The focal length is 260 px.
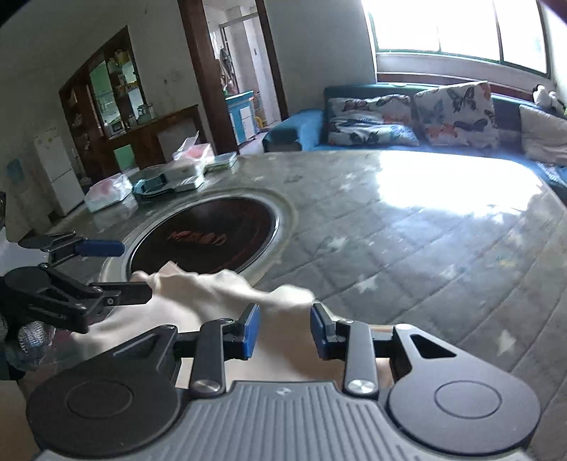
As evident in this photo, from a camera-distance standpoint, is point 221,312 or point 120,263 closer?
point 221,312

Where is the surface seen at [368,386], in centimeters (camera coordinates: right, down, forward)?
(2.1, 3.5, 5.6)

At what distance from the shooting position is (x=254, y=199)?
42.9cm

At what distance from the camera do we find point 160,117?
2.007m

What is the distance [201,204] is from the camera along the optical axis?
0.458 metres

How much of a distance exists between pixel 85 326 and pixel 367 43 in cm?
219.9

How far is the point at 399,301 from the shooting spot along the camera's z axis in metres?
0.210

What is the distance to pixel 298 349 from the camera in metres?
0.149

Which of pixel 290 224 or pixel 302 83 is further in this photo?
pixel 302 83

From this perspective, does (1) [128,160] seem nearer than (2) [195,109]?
No

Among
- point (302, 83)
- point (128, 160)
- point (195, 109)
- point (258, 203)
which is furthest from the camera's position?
point (128, 160)

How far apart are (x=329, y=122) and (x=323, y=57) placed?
0.599 metres

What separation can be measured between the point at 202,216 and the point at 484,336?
41.8 cm

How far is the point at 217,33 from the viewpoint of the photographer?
2.896 m

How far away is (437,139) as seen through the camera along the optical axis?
1425mm

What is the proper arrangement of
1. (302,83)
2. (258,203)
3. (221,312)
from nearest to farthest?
(221,312) → (258,203) → (302,83)

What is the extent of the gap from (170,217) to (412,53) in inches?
103.14

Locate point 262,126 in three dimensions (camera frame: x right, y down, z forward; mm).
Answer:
(-374, -1980, 3962)

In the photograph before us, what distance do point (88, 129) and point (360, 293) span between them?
4.586 meters

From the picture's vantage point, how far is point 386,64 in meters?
1.917

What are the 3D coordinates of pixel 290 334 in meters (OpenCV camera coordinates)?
(0.003, 0.054, 0.156)

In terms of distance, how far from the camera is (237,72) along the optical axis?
3.597 m

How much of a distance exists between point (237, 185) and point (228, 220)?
12.5cm
